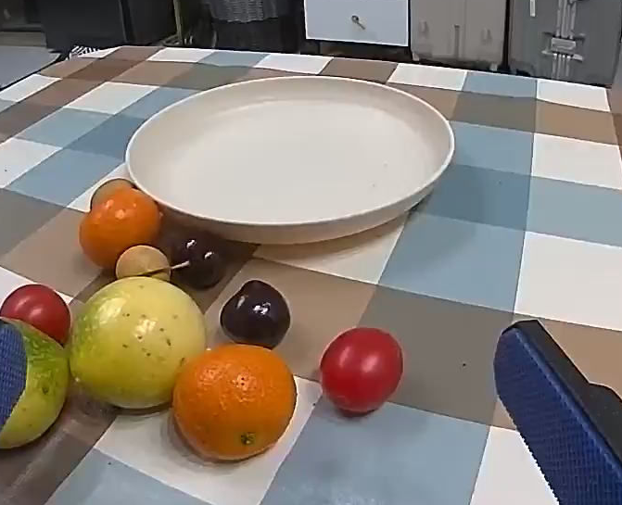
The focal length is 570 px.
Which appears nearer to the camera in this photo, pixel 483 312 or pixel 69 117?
pixel 483 312

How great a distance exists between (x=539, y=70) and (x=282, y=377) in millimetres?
1824

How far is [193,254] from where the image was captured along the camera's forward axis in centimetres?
30.2

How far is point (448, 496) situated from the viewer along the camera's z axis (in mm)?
204

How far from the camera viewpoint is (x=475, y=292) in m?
0.30

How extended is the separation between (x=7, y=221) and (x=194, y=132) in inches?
6.31

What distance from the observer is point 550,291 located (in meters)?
0.29

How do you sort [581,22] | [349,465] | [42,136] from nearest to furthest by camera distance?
[349,465] → [42,136] → [581,22]

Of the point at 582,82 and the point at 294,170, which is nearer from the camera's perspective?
the point at 294,170

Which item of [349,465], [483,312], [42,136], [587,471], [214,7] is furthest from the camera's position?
[214,7]

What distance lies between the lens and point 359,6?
1.91 m

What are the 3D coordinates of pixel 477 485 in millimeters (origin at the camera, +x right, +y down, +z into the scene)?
(66, 93, 206)

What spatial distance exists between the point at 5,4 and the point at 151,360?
321.4 cm

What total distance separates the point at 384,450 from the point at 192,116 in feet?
1.02

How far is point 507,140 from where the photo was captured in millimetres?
432

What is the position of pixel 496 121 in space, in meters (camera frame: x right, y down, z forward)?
(0.160, -0.107, 0.459)

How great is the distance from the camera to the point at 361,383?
223 mm

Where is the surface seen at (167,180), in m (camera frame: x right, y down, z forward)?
(-0.100, -0.049, 0.385)

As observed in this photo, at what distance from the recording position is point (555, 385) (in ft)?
0.29

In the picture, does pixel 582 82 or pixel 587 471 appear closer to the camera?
pixel 587 471

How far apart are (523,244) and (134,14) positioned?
2296mm

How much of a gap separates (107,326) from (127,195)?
0.375 ft

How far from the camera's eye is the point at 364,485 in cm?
21.1
